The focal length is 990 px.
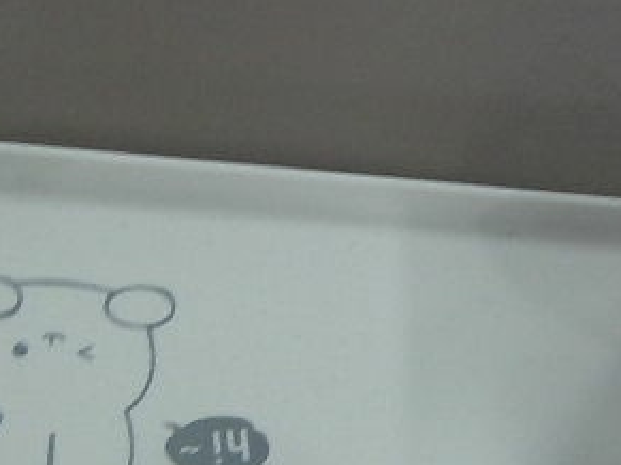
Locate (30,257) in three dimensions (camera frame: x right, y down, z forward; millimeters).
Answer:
(-75, 7, 267)

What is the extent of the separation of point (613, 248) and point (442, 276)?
54 mm

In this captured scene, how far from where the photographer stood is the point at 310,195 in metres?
0.285

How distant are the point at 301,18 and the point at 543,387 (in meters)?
0.130

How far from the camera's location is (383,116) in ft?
0.970

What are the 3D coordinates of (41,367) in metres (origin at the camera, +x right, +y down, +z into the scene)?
(-0.071, 0.036, 0.264)

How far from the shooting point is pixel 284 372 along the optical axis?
276 mm

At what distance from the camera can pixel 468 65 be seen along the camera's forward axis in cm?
30.4

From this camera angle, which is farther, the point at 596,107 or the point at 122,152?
the point at 596,107

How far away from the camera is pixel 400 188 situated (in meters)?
0.290

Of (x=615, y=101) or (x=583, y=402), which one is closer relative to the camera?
(x=583, y=402)

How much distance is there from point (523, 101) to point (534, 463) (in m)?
0.109

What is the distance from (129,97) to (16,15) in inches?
1.54

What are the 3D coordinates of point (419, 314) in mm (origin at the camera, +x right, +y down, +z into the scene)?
(31, 24, 286)

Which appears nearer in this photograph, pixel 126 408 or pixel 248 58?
pixel 126 408

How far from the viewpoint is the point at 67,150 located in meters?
0.272

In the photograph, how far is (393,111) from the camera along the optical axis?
0.973ft

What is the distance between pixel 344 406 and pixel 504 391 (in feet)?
0.156

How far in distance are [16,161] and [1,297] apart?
0.122 feet

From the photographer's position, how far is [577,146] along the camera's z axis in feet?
1.003

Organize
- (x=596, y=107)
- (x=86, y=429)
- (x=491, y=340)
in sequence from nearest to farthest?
(x=86, y=429), (x=491, y=340), (x=596, y=107)

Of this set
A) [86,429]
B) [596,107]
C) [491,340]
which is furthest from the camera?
[596,107]

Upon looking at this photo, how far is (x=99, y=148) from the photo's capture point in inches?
10.91
